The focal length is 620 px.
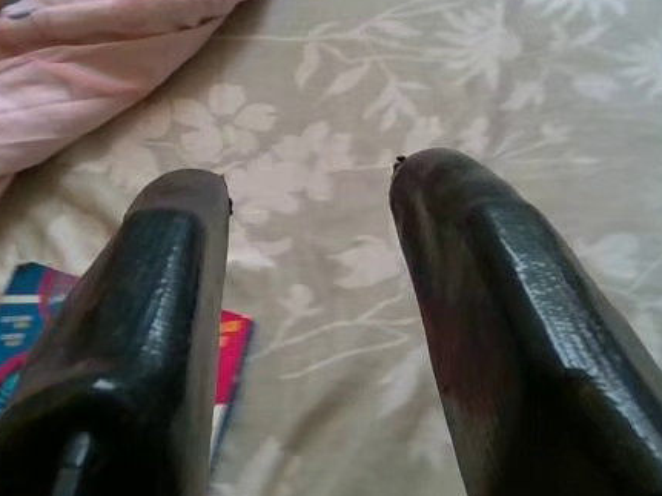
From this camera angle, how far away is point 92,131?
416mm

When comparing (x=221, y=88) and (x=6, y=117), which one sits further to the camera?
(x=221, y=88)

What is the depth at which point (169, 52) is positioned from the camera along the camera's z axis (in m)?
0.418

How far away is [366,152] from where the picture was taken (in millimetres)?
410

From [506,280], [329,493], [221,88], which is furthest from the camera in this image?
[221,88]

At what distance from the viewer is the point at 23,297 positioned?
35.2cm

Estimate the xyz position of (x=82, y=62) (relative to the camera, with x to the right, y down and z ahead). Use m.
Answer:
(-0.167, -0.124, 0.398)

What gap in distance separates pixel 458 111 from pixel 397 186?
341 millimetres

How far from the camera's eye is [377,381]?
1.125 feet

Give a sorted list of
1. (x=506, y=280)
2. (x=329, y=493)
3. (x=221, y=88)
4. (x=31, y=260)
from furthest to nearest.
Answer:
(x=221, y=88), (x=31, y=260), (x=329, y=493), (x=506, y=280)

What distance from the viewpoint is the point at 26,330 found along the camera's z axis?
1.141ft

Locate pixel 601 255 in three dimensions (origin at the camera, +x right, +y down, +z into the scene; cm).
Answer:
(16.1, 0.4, 37.4)

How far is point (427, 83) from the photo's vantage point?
1.424 ft

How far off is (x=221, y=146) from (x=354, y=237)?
0.112m

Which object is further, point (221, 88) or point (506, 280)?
point (221, 88)

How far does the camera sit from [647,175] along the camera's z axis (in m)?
0.397

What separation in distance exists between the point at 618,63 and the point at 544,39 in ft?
0.177

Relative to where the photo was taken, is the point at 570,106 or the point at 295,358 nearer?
the point at 295,358

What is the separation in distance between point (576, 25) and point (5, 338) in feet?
1.442

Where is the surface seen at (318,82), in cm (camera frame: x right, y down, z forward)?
(-0.9, -11.9, 43.6)

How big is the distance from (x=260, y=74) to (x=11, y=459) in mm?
406

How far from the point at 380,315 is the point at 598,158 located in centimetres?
18.0

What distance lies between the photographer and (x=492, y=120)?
419 millimetres
